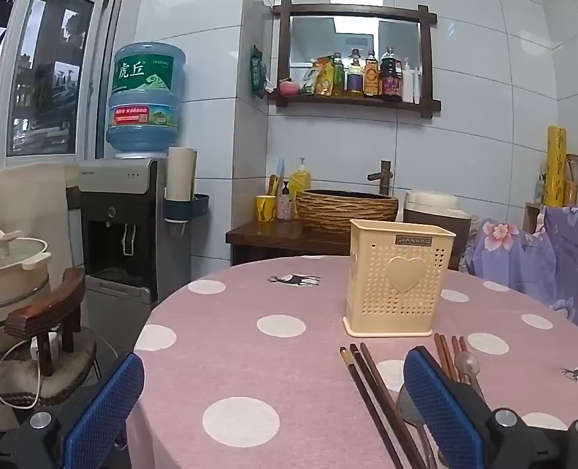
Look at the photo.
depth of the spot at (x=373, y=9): 1.207 metres
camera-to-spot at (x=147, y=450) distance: 0.245 metres
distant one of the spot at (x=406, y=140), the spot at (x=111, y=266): the spot at (x=406, y=140)
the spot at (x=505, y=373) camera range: 0.322 metres
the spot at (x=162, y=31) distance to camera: 1.071 metres
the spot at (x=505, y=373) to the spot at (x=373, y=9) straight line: 1.517 metres
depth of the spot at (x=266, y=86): 1.184 metres
